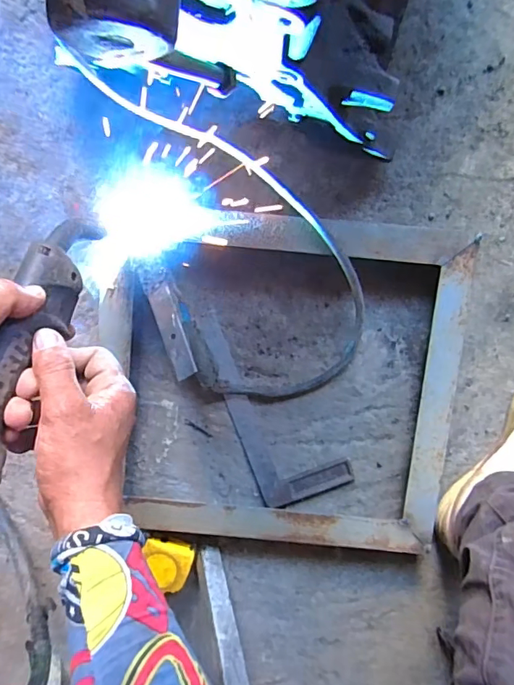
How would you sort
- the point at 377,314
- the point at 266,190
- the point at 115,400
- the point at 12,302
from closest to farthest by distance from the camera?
the point at 12,302, the point at 115,400, the point at 266,190, the point at 377,314

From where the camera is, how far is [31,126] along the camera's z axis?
530 mm

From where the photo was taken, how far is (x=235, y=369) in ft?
1.855

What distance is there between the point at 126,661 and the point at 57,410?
0.147 m

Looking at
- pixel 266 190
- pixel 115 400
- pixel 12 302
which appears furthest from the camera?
pixel 266 190

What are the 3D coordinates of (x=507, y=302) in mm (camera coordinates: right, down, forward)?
(293, -47, 559)

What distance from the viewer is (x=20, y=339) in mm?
318

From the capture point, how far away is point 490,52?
52.4cm

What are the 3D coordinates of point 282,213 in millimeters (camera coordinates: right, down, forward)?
(26, -134, 497)

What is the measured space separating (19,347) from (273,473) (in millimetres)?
350

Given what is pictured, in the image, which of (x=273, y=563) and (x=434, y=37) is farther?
(x=273, y=563)

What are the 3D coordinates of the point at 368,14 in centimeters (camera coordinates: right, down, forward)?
(9.3, -27.5, 40.1)

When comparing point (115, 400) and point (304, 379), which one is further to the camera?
point (304, 379)

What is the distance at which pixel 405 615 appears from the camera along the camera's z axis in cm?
60.5

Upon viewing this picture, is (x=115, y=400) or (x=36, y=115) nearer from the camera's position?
(x=115, y=400)

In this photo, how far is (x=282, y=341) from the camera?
561 millimetres

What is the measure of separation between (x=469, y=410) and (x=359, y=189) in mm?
291

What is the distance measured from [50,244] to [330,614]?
54.6 cm

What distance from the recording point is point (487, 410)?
0.571 metres

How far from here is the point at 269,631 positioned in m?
0.610

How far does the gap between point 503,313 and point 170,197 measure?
15.76 inches

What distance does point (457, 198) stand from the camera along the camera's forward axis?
0.538m

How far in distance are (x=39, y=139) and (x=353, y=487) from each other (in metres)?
0.542
